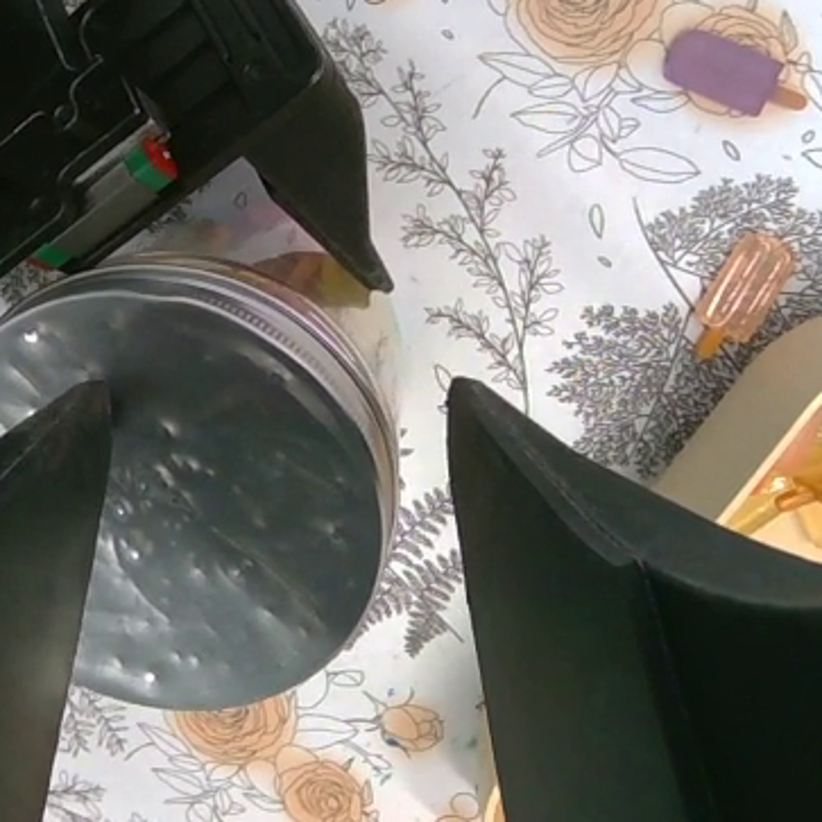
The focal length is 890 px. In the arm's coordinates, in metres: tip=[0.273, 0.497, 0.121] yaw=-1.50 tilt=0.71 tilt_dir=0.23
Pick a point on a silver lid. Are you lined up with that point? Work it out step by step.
Silver lid: pixel (252, 481)
Where the gripper would land if it went straight down: (277, 402)
Gap right in the picture: about -0.004 m
Gap up in the picture: about -0.014 m
Picture right, in the arm's axes = (cos(yaw), sin(yaw)) = (cos(-1.50), sin(-1.50)) = (0.071, -0.997)
Picture up, in the arm's axes = (-sin(yaw), cos(yaw)) = (0.997, 0.071)
Move = gap right * picture right + gap up * picture up = -0.004 * (0.071, -0.997) + (-0.014) * (0.997, 0.071) = (-0.014, 0.003) m
Target = tip + move = (0.273, 0.497) + (-0.014, 0.003) = (0.259, 0.500) m
Length of the move = sqrt((-0.014)^2 + 0.003^2) = 0.014 m
Lined up (within 0.02 m)? 0.014 < 0.02, so yes
